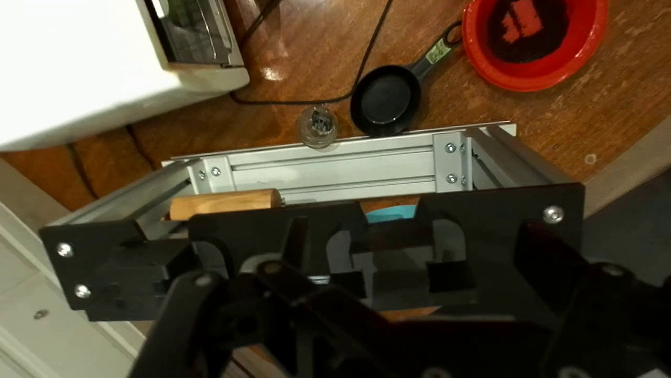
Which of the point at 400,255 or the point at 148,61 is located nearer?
the point at 400,255

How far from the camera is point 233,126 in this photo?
1.795ft

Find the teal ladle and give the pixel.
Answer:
(392,212)

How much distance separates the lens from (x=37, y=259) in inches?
60.74

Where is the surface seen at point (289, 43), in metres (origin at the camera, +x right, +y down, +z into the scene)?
(-0.064, -0.191, 0.500)

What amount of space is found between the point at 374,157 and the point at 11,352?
1517mm

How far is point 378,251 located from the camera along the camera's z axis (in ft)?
0.80

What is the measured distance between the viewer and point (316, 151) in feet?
1.65

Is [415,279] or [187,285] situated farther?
[415,279]

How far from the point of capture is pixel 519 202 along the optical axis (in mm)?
264

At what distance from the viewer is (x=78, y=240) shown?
319 millimetres

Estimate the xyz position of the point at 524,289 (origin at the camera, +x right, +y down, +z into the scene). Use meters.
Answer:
(0.137, 0.073, 0.284)

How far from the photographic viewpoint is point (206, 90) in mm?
379

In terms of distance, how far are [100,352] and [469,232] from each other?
5.677 ft

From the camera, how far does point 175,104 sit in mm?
421

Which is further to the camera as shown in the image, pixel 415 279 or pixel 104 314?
pixel 104 314

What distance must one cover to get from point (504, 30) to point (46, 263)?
1829 mm

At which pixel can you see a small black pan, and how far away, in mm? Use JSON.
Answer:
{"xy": [385, 99], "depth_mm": 506}

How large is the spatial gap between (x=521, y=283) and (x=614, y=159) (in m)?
0.33
